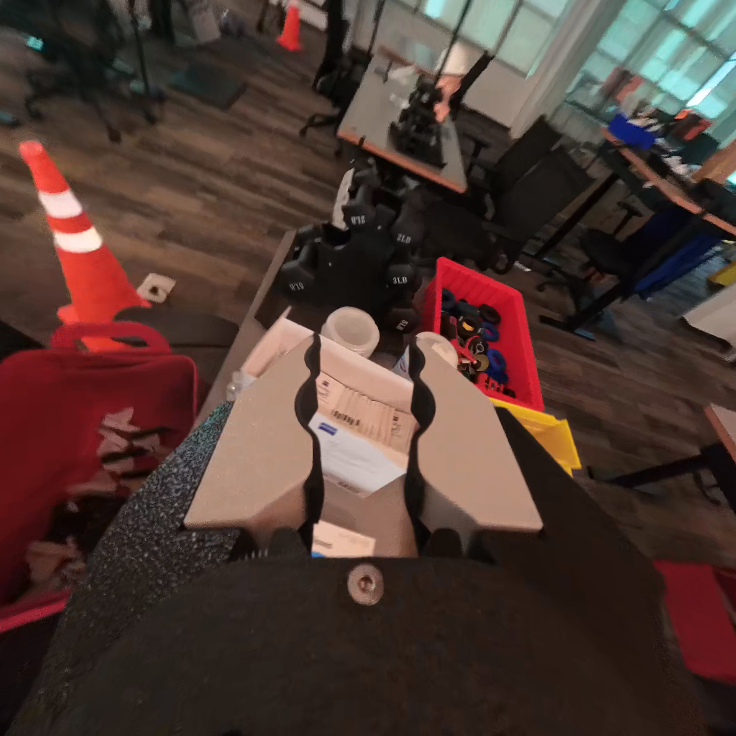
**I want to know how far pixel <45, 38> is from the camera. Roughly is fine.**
Estimated at 1.64 m.

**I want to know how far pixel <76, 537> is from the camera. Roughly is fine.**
Estimated at 0.59 m.

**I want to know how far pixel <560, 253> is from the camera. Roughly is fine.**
Estimated at 3.49 m.

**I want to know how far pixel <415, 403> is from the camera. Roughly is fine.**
Estimated at 0.11 m.

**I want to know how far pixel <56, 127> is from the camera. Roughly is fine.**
Estimated at 1.88 m.

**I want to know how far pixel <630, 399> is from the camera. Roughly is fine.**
Estimated at 2.42 m.

